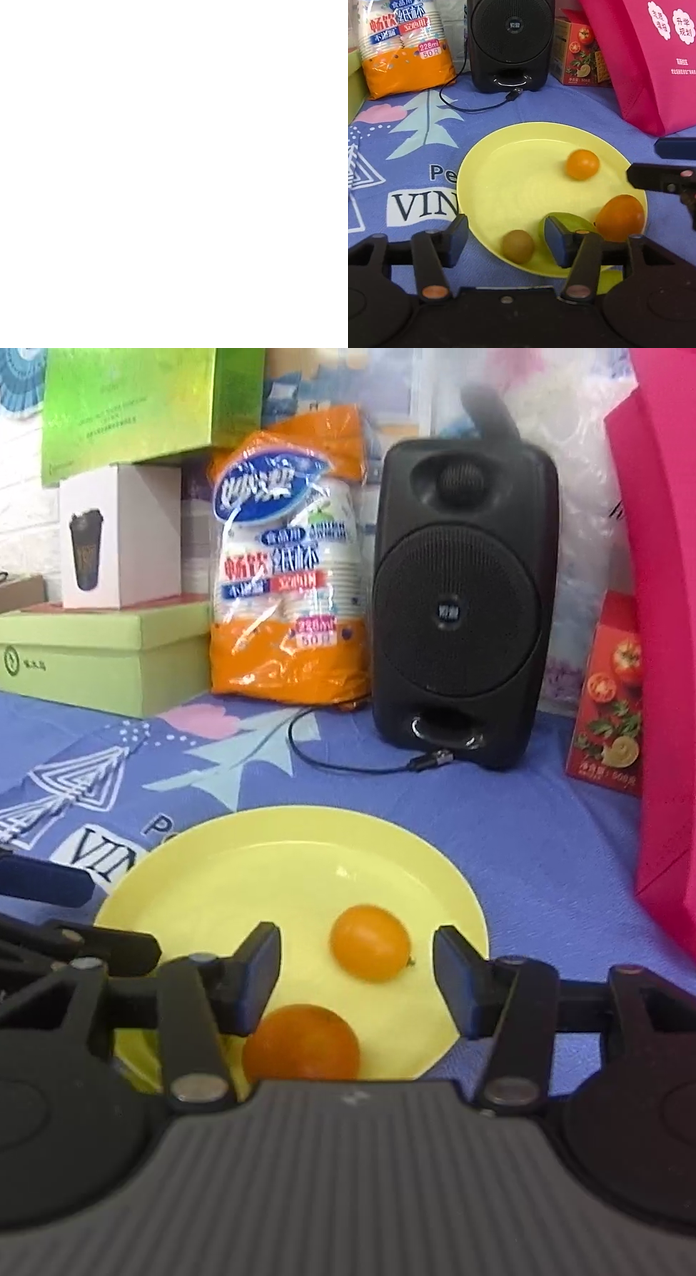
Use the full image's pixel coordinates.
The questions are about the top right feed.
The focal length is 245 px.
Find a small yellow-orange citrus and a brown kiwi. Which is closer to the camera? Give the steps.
Small yellow-orange citrus: at (583, 163), depth ≈ 23.2 cm
Brown kiwi: at (518, 246), depth ≈ 16.9 cm
Comparison: 16.9 < 23.2
Answer: brown kiwi
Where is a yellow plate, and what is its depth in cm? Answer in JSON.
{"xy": [516, 155], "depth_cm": 26.4}
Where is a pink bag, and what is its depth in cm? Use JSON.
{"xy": [651, 37], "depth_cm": 27.5}
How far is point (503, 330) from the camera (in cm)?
4.6
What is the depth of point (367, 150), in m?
0.260
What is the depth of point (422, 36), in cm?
31.6
